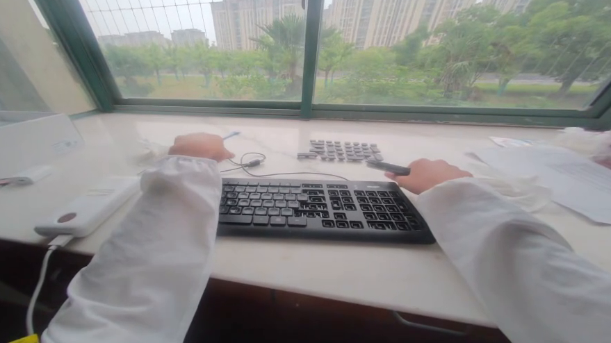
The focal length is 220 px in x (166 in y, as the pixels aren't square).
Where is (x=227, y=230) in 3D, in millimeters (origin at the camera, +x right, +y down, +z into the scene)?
(-107, 106, 293)

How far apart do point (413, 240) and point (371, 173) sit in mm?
197

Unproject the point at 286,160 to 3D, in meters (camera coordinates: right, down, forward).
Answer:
(-0.047, -0.035, 0.507)

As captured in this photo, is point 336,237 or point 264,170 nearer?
point 336,237

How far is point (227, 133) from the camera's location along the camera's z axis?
0.664m

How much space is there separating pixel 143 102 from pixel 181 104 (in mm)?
199

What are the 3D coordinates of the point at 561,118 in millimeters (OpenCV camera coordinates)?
(858, -242, 836)

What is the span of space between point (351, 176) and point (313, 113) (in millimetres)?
483

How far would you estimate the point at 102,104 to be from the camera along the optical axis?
851mm

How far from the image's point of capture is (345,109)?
83.0 cm

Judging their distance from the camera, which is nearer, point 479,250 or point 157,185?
point 157,185

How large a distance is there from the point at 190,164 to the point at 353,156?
0.394 meters

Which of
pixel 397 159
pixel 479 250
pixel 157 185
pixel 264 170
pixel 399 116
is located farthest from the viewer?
pixel 399 116

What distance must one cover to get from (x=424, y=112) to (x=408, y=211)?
0.683 m

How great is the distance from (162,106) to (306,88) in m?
0.708

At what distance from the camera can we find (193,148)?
0.881 ft

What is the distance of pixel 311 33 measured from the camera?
23.81 inches

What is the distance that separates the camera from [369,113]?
0.848 meters

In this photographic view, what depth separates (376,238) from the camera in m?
0.310

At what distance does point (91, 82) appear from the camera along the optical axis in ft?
2.495

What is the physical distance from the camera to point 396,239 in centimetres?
31.2

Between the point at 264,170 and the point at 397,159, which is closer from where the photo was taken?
the point at 264,170

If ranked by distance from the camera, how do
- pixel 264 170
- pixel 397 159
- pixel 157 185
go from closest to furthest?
pixel 157 185 < pixel 264 170 < pixel 397 159
